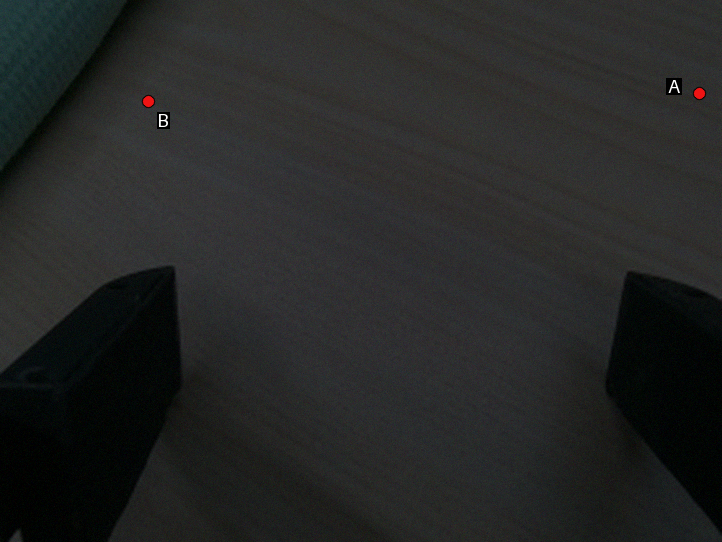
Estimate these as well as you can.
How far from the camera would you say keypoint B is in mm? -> That's 133 millimetres.
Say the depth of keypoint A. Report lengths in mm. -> About 140 millimetres from the camera.
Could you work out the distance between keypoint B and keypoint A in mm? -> About 136 millimetres, straight-line.
